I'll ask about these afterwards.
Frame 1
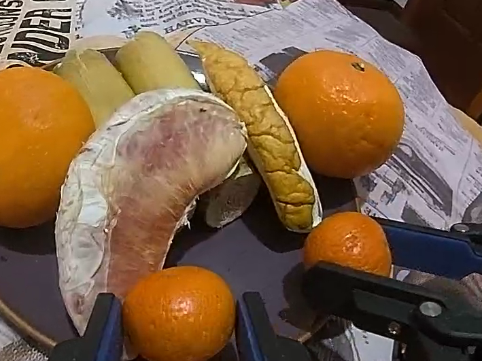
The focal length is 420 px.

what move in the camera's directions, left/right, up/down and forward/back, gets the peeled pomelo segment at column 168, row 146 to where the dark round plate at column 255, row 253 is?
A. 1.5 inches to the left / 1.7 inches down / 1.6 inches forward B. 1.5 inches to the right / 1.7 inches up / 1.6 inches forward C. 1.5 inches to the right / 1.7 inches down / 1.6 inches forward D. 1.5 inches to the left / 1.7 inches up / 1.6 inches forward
C
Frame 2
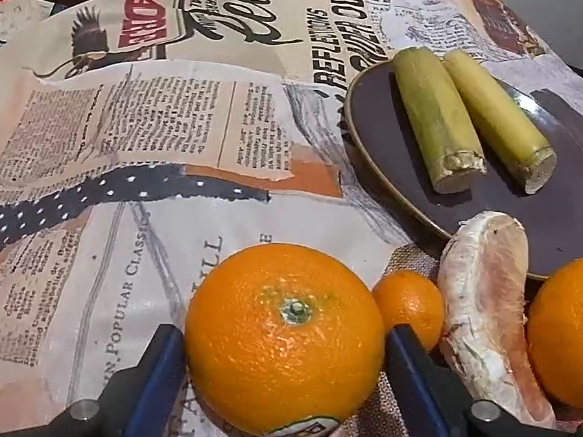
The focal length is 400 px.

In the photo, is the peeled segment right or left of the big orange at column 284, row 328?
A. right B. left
A
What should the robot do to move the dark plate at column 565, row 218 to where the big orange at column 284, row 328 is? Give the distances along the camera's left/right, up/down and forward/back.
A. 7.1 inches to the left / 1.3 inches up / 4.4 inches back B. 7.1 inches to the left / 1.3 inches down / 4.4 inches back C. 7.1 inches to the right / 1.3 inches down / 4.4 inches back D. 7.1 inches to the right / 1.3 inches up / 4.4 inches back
B
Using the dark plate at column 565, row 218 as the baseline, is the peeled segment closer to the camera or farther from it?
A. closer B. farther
A
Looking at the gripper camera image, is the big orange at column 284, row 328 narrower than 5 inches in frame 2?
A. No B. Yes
B
